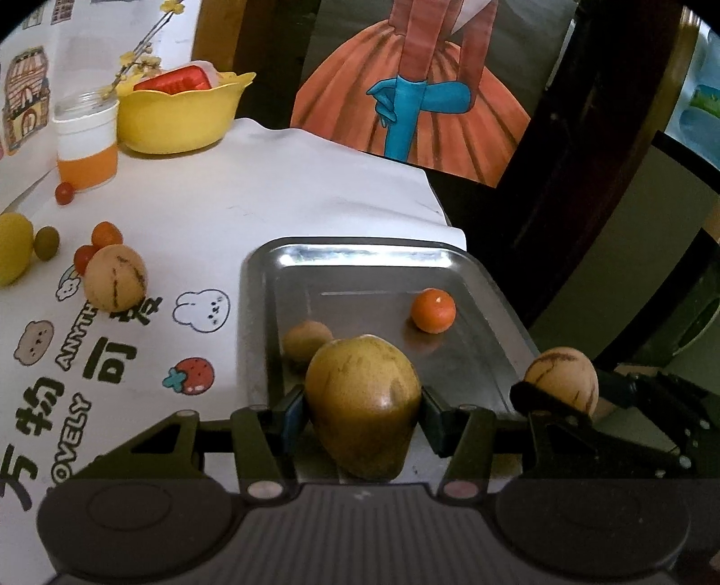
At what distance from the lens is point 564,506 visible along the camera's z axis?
0.152 feet

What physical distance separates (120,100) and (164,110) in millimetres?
63

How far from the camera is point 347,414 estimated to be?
0.12 metres

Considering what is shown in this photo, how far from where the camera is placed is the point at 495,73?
62.3cm

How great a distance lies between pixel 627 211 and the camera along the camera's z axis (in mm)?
549

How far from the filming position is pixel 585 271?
679mm

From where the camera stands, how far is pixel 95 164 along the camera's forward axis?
250 mm

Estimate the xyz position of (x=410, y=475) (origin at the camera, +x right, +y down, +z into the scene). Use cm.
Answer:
(2.6, 9.0, 16.7)

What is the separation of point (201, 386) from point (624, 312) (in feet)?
2.50

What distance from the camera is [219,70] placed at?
0.41 meters

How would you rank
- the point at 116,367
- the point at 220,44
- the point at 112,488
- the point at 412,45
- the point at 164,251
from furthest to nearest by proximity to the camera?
the point at 412,45, the point at 220,44, the point at 164,251, the point at 116,367, the point at 112,488

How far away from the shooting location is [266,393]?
17.0 centimetres

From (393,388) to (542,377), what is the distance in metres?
0.09

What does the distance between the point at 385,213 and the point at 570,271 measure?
24.40 inches

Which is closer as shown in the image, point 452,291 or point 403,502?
point 403,502

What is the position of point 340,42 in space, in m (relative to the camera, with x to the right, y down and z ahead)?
(-0.049, -0.596, 0.559)

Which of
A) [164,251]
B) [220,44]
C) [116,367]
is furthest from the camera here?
[220,44]

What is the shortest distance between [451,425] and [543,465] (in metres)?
0.05

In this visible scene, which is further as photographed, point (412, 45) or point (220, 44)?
point (412, 45)

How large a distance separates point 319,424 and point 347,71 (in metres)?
0.77

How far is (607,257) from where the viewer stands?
61.0 centimetres

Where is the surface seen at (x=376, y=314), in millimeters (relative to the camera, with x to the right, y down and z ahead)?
(10, 2, 247)

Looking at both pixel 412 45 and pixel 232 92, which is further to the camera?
pixel 412 45
